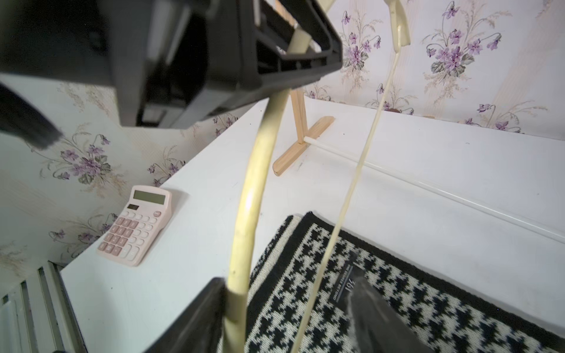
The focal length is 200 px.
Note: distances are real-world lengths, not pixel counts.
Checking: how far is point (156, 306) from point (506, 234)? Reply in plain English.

Roughly 542 millimetres.

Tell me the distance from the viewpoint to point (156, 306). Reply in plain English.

Depth: 318 millimetres.

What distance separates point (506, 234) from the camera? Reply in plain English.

The camera is 286 millimetres from point (506, 234).

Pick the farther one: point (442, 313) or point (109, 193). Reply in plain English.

That's point (109, 193).

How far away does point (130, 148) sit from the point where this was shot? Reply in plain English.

Estimated at 483 millimetres.

